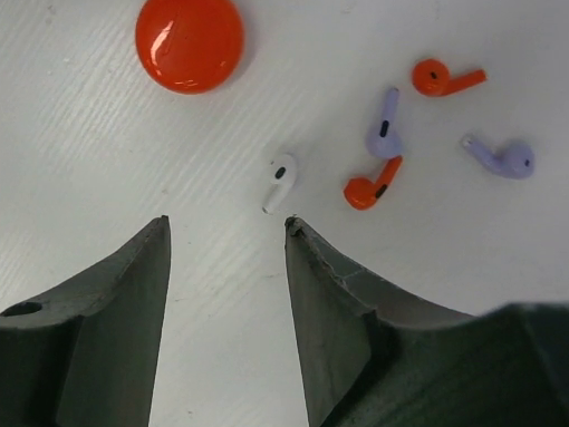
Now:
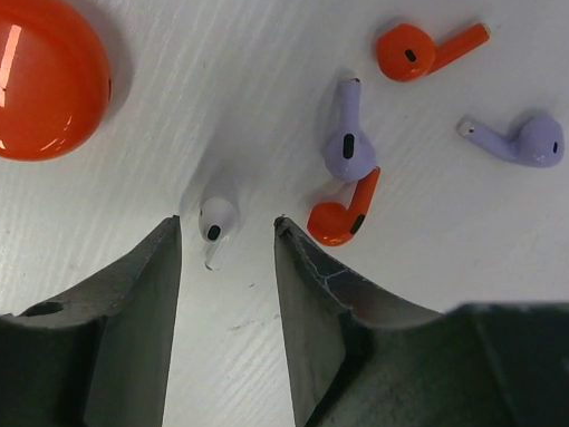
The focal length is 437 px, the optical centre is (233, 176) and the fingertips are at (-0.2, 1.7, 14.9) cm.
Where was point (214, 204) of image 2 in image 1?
[284, 156]
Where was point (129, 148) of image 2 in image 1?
[235, 107]
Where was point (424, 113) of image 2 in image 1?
[439, 124]
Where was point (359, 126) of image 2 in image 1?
[393, 123]
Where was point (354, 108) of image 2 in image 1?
[392, 106]
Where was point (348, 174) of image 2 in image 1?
[380, 153]
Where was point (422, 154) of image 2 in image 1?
[434, 155]
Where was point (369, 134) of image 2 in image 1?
[399, 131]
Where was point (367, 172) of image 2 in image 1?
[394, 156]
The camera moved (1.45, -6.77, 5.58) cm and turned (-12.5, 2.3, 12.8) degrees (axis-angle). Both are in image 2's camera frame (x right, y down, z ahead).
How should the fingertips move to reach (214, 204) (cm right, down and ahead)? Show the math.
Match in image 1: (284, 156)
Lens distortion: small
Corrected for the turn = (284, 156) rotated by (12.5, -2.3, -12.8) degrees = (251, 50)
Parallax in y = 50 - 204 = -154 px
Pixels from centre = 50 - 176 = -126 px
Depth = (focal length * move down - pixels from centre * move ahead) / parallax = (437 * (-6.77) - (-126) * 5.58) / (-154) = (-2958.49 - (-703.08)) / (-154) = -2255.41 / (-154) = 14.6 cm
Right of the camera = (x - centre x) * depth / focal length = (214 - 233) * 14.6 / 437 = -0.6 cm
Down from the camera = (y - centre y) * depth / focal length = (204 - 176) * 14.6 / 437 = 0.9 cm
Offset = (right, down, depth) - fingertips = (-0.6, 0.9, 14.6) - (-0.2, 1.7, 14.9) = (-0.4, -0.8, -0.3) cm
Is that point where the fingertips would close? yes
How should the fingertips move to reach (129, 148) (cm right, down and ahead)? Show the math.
Match in image 1: (235, 107)
Lens distortion: small
Corrected for the turn = (235, 107) rotated by (12.5, -2.3, -12.8) degrees = (190, 8)
Parallax in y = 8 - 148 = -140 px
Pixels from centre = 8 - 176 = -168 px
Depth = (focal length * move down - pixels from centre * move ahead) / parallax = (437 * (-6.77) - (-168) * 5.58) / (-140) = (-2958.49 - (-937.44)) / (-140) = -2021.05 / (-140) = 14.4 cm
Right of the camera = (x - centre x) * depth / focal length = (129 - 233) * 14.4 / 437 = -3.4 cm
Down from the camera = (y - centre y) * depth / focal length = (148 - 176) * 14.4 / 437 = -0.9 cm
Offset = (right, down, depth) - fingertips = (-3.4, -0.9, 14.4) - (-0.2, 1.7, 14.9) = (-3.2, -2.6, -0.5) cm
Is that point where the fingertips would close? no
